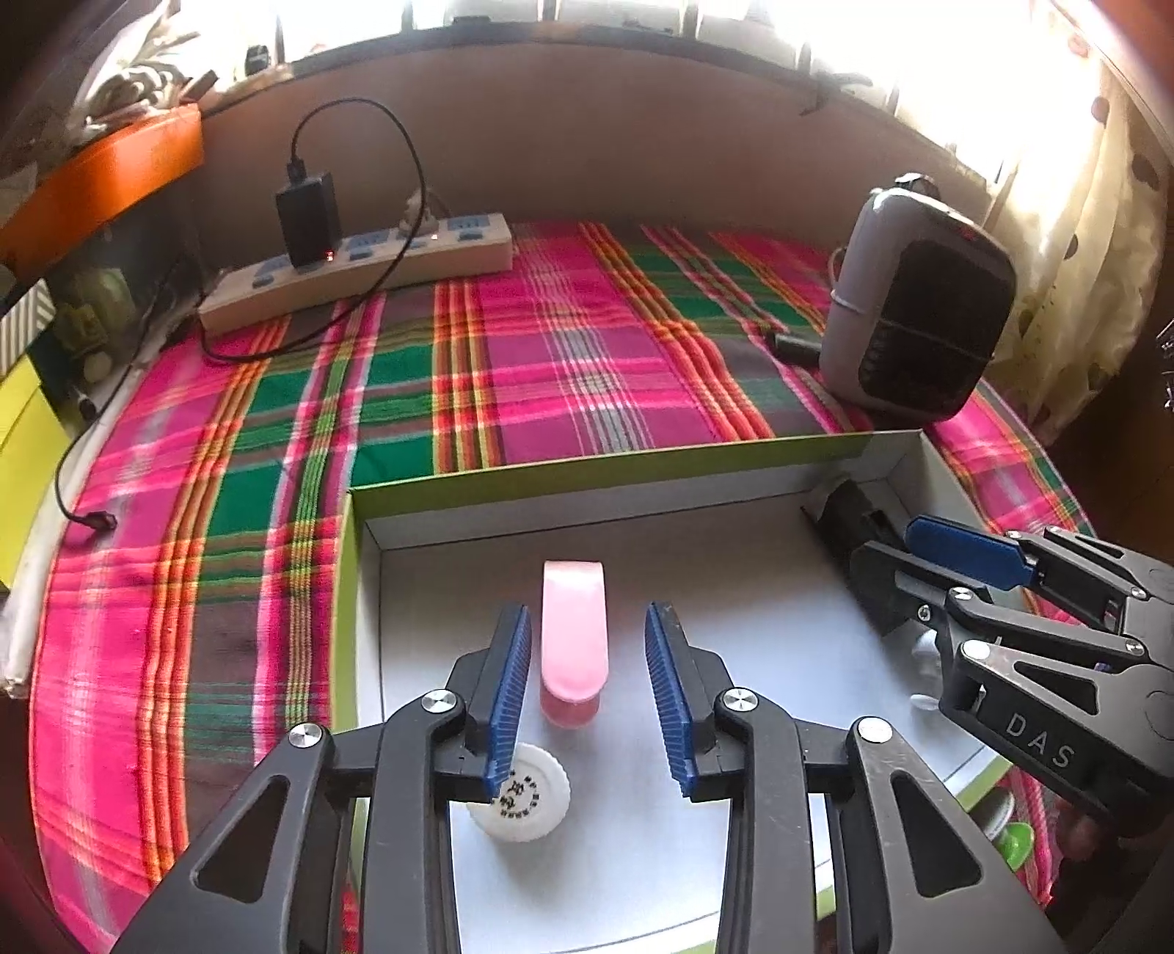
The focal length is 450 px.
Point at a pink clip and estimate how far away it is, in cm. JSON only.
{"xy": [572, 588], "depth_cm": 12.7}
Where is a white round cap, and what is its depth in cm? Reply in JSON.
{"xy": [532, 803], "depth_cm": 9.2}
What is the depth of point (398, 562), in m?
0.15
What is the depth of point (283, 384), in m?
0.21
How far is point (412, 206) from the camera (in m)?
0.28
